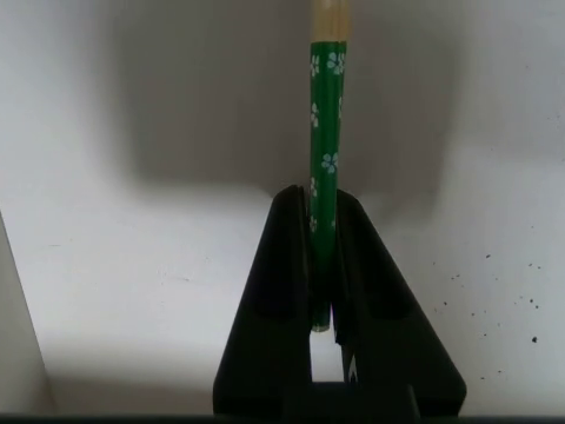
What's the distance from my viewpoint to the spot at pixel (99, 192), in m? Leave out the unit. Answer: 0.138
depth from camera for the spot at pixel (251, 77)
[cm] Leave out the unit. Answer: 12.0
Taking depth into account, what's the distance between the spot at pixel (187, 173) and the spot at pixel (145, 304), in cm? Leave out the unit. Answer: 6.3
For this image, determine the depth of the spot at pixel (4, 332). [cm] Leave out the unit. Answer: 15.0
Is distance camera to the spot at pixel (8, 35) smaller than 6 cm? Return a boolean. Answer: false
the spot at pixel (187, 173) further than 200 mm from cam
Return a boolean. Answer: false
